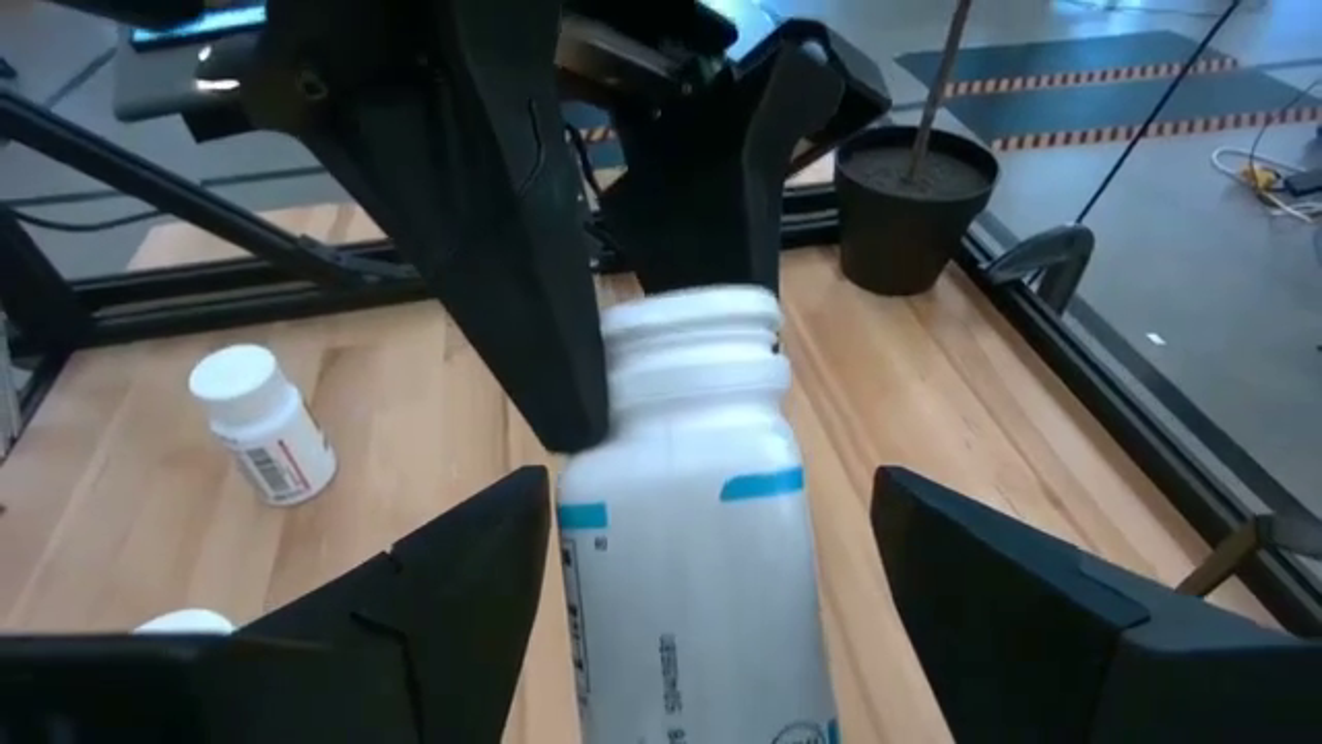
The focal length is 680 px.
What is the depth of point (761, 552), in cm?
9.4
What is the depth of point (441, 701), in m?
0.07
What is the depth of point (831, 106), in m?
0.15
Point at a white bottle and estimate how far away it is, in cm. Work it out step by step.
Pixel: (682, 503)
Endpoints: (560, 542), (808, 510)
Apparent size = √((808 - 560)² + (542 - 510)²) = 250 px
Physical size ≈ 3.7 cm
Distance = focal length × physical size / apparent size = 680 × 3.7 / 250 = 10.1 cm
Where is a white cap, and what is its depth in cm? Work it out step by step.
Pixel: (236, 381)
Endpoints: (219, 350), (257, 420)
Apparent size = √((257 - 219)² + (420 - 350)²) = 80 px
Physical size ≈ 4.5 cm
Distance = focal length × physical size / apparent size = 680 × 4.5 / 80 = 38.2 cm
